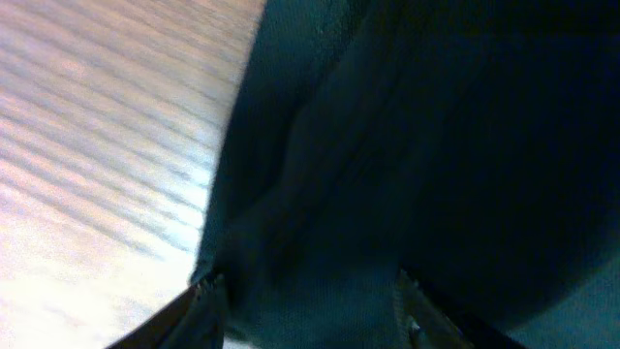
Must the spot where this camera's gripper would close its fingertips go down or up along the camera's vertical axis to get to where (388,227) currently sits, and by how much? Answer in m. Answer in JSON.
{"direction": "up", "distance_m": 0.018}

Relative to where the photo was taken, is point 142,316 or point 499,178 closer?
point 499,178

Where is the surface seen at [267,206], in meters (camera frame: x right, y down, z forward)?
(-0.013, 0.009, 0.093)

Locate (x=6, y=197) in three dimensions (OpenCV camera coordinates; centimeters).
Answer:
(-9.7, 0.7, 9.9)

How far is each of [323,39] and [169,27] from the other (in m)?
0.040

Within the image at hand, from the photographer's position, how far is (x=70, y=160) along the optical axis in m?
0.094

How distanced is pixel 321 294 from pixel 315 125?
0.055 metres

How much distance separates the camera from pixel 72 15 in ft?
0.269

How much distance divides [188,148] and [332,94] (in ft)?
0.143

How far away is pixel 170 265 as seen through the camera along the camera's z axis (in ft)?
0.333

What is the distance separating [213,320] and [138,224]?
0.131 feet

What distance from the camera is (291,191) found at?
9.1 centimetres

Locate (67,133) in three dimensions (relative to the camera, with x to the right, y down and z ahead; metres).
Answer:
(-0.072, -0.012, 0.091)

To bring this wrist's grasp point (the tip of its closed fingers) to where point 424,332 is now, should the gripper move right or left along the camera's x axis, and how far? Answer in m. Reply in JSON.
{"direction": "right", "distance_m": 0.028}

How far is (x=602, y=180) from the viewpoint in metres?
0.084

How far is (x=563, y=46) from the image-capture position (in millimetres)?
76

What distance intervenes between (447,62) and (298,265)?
0.234ft

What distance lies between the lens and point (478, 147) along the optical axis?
0.280 ft

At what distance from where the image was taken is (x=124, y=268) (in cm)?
10.3

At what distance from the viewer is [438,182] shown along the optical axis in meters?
0.089

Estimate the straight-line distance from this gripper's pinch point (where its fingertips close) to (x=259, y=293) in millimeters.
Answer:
18

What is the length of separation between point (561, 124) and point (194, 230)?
0.353 ft

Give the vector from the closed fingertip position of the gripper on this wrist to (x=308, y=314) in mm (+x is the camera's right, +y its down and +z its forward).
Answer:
(0, 13, 9)

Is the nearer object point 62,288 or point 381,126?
point 381,126
